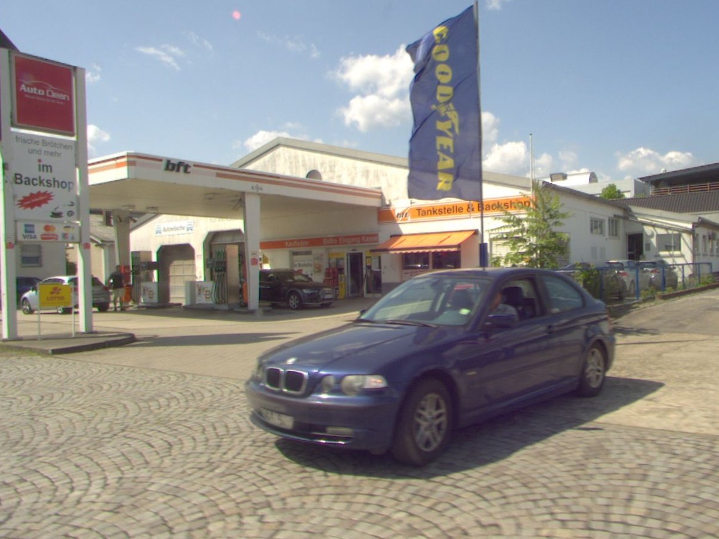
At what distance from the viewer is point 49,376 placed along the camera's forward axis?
9.22m

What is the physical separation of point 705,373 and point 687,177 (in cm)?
7681

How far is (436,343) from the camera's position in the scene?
451 cm

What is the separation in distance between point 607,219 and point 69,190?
24680 mm

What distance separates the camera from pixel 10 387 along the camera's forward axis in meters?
8.42

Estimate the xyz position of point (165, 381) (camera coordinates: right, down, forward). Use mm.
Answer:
(-2496, 1418, 8187)

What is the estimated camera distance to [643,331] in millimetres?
12356

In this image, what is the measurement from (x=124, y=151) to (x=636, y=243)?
88.3 feet

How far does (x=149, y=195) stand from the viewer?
2348 cm

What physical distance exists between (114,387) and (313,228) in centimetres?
2318

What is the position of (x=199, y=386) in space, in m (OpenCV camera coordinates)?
(-1.96, 1.40, 7.72)

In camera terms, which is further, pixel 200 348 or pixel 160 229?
pixel 160 229

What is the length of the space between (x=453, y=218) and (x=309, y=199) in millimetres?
6127

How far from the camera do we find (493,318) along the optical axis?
484 centimetres

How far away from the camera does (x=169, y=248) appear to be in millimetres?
39993

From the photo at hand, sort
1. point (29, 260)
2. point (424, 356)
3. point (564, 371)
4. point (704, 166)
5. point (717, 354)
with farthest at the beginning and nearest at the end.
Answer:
point (704, 166) > point (29, 260) > point (717, 354) > point (564, 371) > point (424, 356)

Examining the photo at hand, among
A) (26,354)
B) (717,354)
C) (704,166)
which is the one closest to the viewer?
(717,354)

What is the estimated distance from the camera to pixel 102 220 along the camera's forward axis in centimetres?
6796

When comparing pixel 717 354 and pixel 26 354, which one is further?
pixel 26 354

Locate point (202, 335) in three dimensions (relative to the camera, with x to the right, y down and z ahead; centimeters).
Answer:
(-365, 151, 1471)

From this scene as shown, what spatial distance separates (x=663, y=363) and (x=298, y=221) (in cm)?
2476

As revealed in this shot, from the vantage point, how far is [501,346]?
16.1 feet

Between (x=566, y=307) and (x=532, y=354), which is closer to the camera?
(x=532, y=354)
